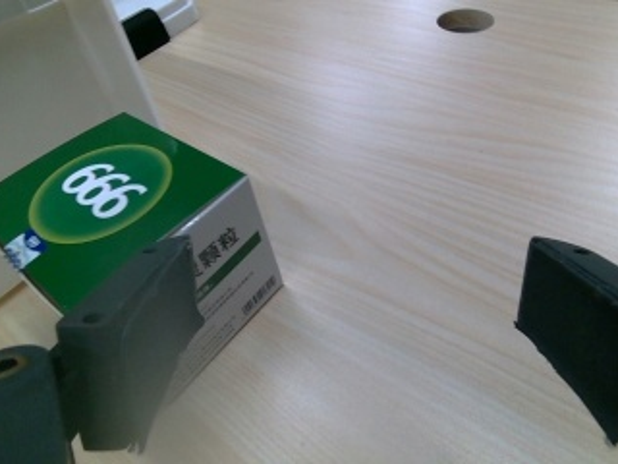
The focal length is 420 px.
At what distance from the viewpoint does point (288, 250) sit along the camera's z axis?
22.7 centimetres

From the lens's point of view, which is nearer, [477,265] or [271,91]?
[477,265]

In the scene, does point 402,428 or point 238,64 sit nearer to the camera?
point 402,428

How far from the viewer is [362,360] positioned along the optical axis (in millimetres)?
182

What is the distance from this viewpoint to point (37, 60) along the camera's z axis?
19.0cm

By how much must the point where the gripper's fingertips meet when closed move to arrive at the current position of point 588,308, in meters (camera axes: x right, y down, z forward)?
(0.038, 0.007, -0.038)

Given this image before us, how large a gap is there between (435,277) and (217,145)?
17.6 cm

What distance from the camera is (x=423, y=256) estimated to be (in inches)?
8.34

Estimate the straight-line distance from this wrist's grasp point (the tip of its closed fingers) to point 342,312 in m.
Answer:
0.092

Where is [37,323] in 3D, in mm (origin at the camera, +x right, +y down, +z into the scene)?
(-138, 47, 217)

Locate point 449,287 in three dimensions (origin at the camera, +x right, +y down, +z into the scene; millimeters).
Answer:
(67, 26, 199)

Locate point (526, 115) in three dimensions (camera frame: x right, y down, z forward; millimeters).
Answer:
(144, -77, 272)

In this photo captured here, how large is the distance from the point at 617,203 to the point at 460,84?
13.9 cm

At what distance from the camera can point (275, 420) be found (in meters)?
0.171

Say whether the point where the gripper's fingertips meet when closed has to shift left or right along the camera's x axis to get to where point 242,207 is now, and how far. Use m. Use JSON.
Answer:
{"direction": "left", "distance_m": 0.037}

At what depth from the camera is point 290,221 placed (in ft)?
0.785

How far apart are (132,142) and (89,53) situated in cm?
6.6

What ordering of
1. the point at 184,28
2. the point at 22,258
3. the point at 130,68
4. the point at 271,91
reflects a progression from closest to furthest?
the point at 22,258, the point at 130,68, the point at 271,91, the point at 184,28

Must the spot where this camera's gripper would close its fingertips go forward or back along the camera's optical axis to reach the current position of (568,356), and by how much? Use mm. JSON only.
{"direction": "back", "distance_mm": 33}

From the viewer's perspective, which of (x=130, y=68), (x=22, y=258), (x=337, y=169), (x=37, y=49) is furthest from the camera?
(x=337, y=169)

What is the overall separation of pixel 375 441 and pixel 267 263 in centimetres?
8.5

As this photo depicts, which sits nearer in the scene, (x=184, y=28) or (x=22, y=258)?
(x=22, y=258)

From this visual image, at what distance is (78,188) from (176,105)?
7.72 inches

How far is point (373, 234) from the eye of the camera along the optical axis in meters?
0.225

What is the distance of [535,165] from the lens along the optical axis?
9.54 inches

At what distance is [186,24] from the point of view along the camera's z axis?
43.5cm

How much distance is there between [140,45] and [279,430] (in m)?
0.377
